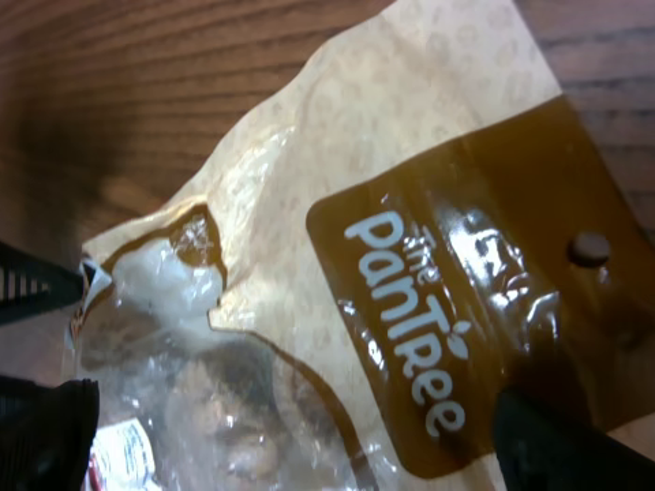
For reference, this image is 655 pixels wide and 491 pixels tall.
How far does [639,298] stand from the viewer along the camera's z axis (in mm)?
100

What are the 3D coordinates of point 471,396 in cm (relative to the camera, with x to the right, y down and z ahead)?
(3.5, 3.7, 11.0)

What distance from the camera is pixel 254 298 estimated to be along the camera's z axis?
135mm

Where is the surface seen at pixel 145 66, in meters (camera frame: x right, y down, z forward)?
(-0.072, -0.071, 0.170)

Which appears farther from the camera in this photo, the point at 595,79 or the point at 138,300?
the point at 138,300

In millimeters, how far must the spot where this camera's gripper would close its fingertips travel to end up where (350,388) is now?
31

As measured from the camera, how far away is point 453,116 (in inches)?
4.41

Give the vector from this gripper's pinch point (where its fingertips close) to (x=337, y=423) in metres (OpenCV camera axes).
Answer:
(0.010, 0.015, 0.030)

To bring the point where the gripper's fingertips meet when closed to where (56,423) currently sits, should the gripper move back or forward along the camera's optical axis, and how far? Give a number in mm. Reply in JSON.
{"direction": "back", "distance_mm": 18}

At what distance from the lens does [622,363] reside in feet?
0.337

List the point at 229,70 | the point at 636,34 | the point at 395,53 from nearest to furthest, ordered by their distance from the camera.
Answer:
the point at 636,34 < the point at 395,53 < the point at 229,70

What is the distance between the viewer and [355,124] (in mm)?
122

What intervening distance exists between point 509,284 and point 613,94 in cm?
4.6

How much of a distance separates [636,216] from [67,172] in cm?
22.5

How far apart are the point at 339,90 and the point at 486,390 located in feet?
0.286

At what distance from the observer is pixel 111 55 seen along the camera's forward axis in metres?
0.180

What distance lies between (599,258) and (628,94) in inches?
1.38

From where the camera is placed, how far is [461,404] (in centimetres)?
11.1

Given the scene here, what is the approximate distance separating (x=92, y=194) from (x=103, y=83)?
5.0 centimetres

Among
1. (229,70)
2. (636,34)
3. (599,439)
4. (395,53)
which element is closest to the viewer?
(599,439)

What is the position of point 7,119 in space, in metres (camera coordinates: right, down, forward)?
(-0.178, -0.070, 0.232)

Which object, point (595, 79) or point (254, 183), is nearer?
point (595, 79)

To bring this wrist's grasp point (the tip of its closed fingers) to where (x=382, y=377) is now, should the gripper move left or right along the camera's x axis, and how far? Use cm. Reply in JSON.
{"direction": "right", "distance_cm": 2.1}

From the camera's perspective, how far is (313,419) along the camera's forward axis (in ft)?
0.418

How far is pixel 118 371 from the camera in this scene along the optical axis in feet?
0.522

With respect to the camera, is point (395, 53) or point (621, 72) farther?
point (395, 53)
